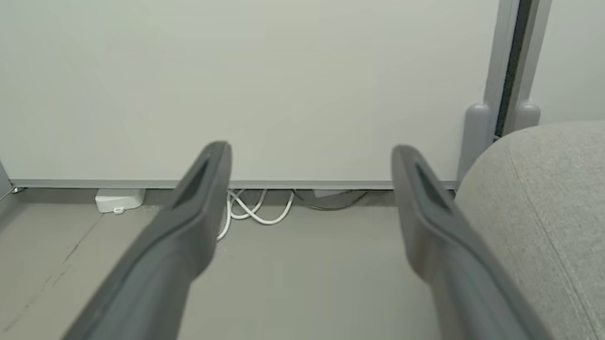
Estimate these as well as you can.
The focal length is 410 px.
Prompt: Guess how far pixel [546, 95] is from the lens. In cm, please. Answer in a sentence.
Response: The camera is 64.1 cm from pixel [546, 95].

Prompt: Along the viewing direction, how far away is pixel [135, 179]? In cm, please. Tell me briefly.
Response: Looks like 82.9 cm.

Prompt: Next: depth of pixel [561, 279] minus depth of pixel [458, 268]. In cm, please. Tell me briefly.
Response: Approximately 19.1 cm.

Prompt: Depth reading at pixel [349, 17]? In cm, please. Answer in a sentence.
Response: I'd estimate 60.0 cm.

Prompt: Depth estimate for pixel [225, 86], please. In cm, please. Tell me briefly.
Response: 69.0 cm from the camera.

Prompt: Please tell me the depth of pixel [405, 99] as seen from the camera. In cm, please. Tell me briefly.
Response: 66.8 cm from the camera.

Prompt: Find the distance between pixel [546, 95] and pixel [225, 86]. In cm, please. Answer in a sentence.
Response: They're about 53.3 cm apart.

